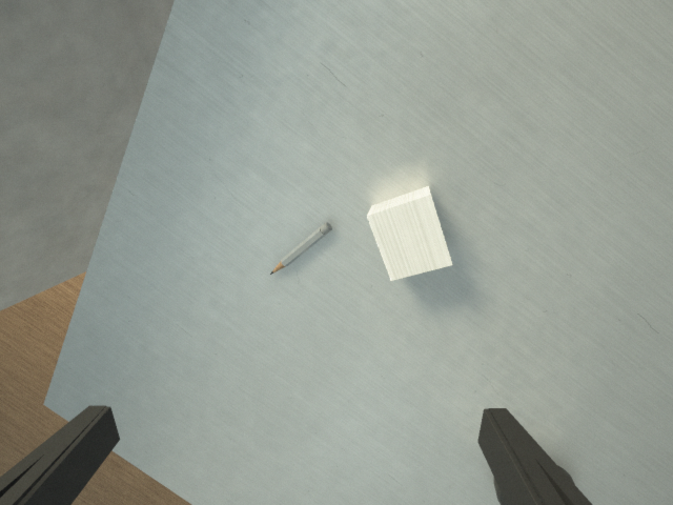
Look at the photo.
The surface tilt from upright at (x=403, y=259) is 90°.
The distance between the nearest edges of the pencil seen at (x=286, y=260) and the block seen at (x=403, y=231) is 4.5 cm.
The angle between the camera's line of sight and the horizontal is 64°.
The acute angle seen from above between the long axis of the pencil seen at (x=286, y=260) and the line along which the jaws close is 42°.
